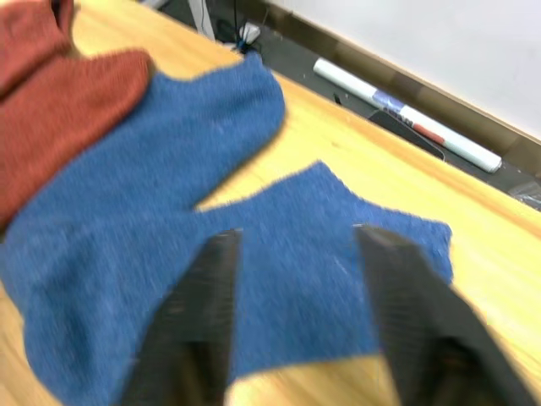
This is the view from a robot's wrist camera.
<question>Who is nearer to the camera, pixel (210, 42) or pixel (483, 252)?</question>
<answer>pixel (483, 252)</answer>
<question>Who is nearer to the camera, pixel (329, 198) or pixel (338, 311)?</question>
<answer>pixel (338, 311)</answer>
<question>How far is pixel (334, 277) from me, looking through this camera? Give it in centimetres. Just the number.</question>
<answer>15</answer>
